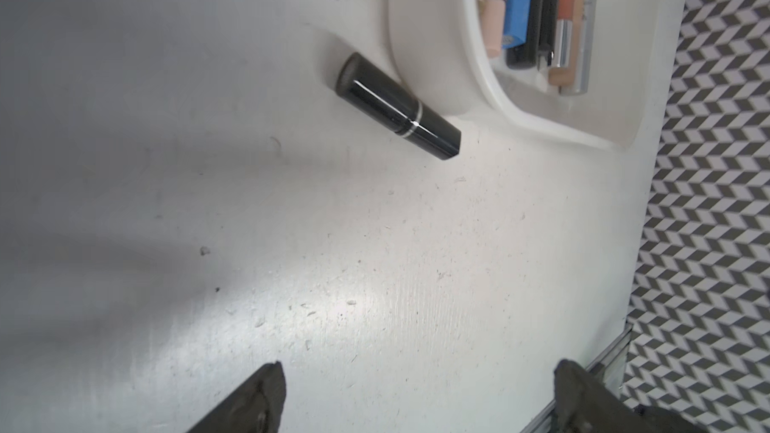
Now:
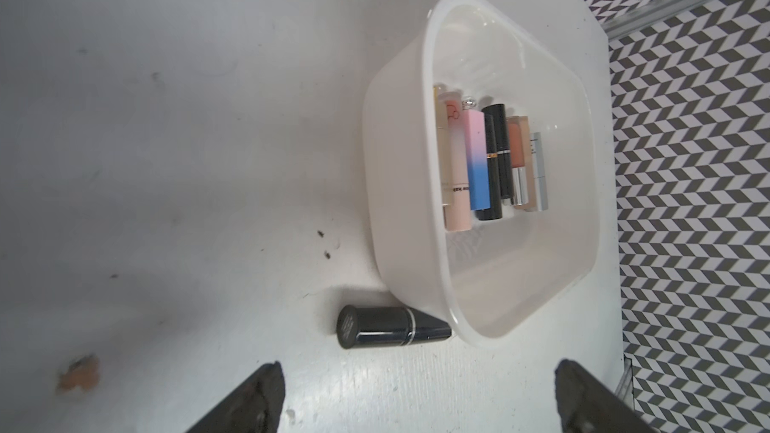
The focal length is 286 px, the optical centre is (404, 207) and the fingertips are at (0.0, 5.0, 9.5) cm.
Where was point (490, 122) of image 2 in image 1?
out of view
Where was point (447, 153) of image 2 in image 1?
out of view
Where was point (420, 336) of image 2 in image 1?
[423, 134]
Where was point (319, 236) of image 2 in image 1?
out of view
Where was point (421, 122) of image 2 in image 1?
out of view
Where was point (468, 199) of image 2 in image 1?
[503, 13]
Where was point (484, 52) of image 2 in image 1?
out of view
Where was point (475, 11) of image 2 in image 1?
out of view
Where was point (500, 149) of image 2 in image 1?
out of view
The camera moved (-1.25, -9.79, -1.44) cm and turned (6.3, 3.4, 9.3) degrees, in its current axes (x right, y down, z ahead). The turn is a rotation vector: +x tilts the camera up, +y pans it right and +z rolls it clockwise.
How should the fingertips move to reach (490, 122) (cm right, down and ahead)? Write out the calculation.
Match in image 1: out of view, so can't triangulate
Depth by eye ≈ 25.0 cm
Right of the camera ≈ 7.5 cm
Down from the camera ≈ -7.0 cm
Offset = (right, down, depth) - fingertips = (7.5, -7.0, 25.0) - (0.0, 5.0, 9.5) = (7.5, -12.0, 15.5) cm
Between the fingers? no
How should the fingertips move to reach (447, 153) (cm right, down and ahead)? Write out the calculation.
Match in image 1: out of view, so can't triangulate
Depth by eye ≈ 20.7 cm
Right of the camera ≈ 3.1 cm
Down from the camera ≈ -3.6 cm
Offset = (right, down, depth) - fingertips = (3.1, -3.6, 20.7) - (0.0, 5.0, 9.5) = (3.1, -8.6, 11.2) cm
Between the fingers? no
